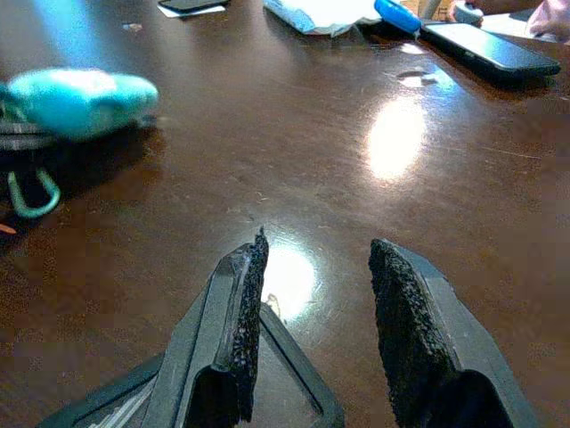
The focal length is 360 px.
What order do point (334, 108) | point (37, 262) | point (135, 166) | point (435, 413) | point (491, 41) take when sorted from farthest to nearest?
point (491, 41), point (334, 108), point (135, 166), point (37, 262), point (435, 413)

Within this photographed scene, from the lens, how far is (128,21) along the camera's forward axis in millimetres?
433

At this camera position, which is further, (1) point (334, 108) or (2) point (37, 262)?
(1) point (334, 108)

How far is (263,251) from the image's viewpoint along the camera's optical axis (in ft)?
0.342

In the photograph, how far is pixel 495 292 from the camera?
16.2 cm

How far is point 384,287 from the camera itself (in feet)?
0.327

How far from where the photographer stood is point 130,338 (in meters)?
0.145

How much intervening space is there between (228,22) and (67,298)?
0.394 meters

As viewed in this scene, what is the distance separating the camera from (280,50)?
38.5 centimetres

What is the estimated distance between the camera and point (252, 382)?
7.7 centimetres

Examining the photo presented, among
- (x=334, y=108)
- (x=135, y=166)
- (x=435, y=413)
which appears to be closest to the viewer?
(x=435, y=413)

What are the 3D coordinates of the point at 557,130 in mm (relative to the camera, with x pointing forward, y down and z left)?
(280, -60, -213)

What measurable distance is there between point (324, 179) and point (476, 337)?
0.157 meters

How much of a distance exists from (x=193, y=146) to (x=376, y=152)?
0.123m

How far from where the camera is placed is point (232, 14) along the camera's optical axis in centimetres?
47.1

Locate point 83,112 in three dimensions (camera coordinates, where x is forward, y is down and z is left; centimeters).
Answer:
(20.4, -5.4, 11.2)

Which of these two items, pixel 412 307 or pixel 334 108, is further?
pixel 334 108

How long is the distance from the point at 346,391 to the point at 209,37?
15.49 inches

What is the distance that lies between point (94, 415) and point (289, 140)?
0.616 ft

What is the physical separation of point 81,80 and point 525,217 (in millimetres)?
263

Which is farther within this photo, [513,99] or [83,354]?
[513,99]

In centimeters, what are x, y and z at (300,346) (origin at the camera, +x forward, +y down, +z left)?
(14.1, 5.3, -0.7)

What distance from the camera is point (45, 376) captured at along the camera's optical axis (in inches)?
5.25
